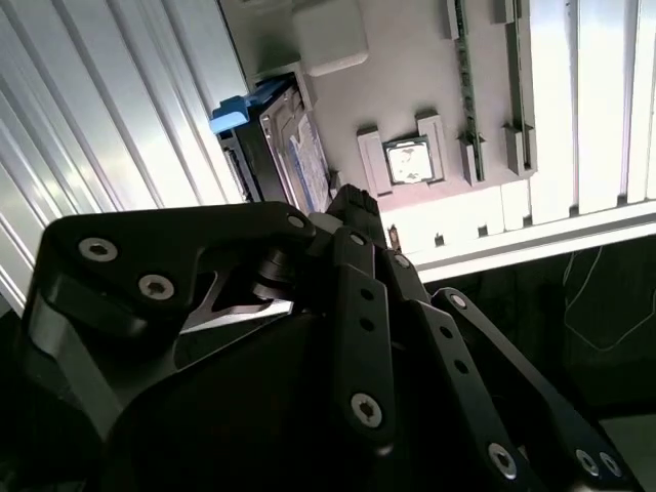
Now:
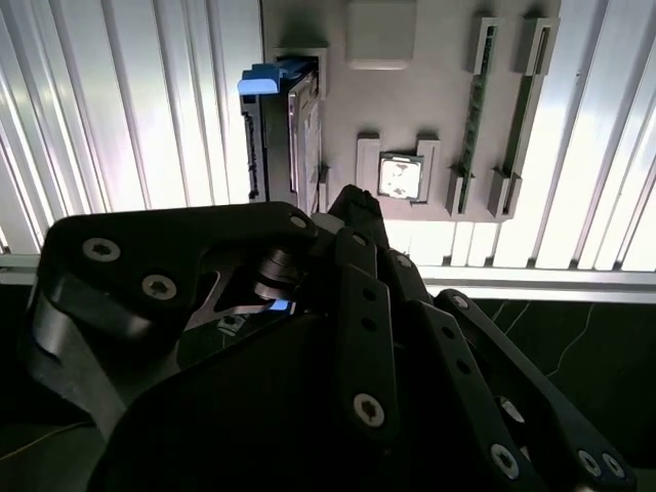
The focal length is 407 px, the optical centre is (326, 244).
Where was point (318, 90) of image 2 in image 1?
[303, 103]
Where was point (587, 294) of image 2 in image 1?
[645, 228]
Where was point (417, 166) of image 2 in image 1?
[423, 146]
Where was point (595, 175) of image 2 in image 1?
[617, 101]
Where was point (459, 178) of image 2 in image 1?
[469, 146]
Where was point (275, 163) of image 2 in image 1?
[268, 187]
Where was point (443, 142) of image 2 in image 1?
[443, 116]
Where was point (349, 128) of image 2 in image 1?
[346, 129]
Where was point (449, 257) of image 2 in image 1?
[484, 227]
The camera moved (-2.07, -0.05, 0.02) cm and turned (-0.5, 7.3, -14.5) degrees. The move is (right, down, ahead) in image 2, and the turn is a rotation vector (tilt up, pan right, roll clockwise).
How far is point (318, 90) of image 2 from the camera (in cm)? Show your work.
In image 1: (303, 103)
Lens distortion: small
Without the rotation = (303, 103) rotated by (0.5, -7.3, 14.5) degrees = (288, 90)
Parallax in x = 288 − 318 = -30 px
Pixels from centre = 288 − 326 = -38 px
Depth = (focal length × move right − pixels from centre × move ahead) / parallax = (407 × (-2.07) − (-38) × 0.02) / (-30) = (-842.49 − (-0.76)) / (-30) = -841.73 / (-30) = 28.1 cm
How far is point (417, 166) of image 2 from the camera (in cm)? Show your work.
In image 1: (423, 146)
Lens distortion: small
Without the rotation = (423, 146) rotated by (0.5, -7.3, 14.5) degrees = (391, 165)
Parallax in x = 391 − 417 = -26 px
Pixels from centre = 391 − 326 = 65 px
Depth = (focal length × move right − pixels from centre × move ahead) / parallax = (407 × (-2.07) − 65 × 0.02) / (-26) = (-842.49 − 1.3) / (-26) = -843.79 / (-26) = 32.5 cm
